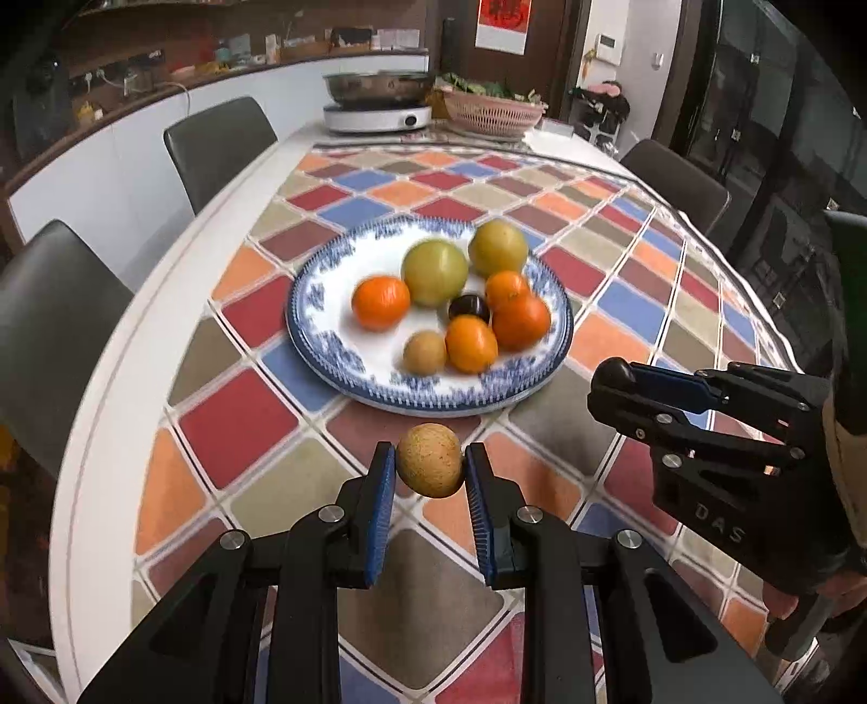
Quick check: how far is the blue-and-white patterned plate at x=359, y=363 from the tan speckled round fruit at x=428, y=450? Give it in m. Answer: 0.11 m.
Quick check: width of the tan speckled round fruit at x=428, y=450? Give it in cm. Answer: 2 cm.
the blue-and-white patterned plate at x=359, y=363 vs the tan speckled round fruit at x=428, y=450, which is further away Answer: The blue-and-white patterned plate.
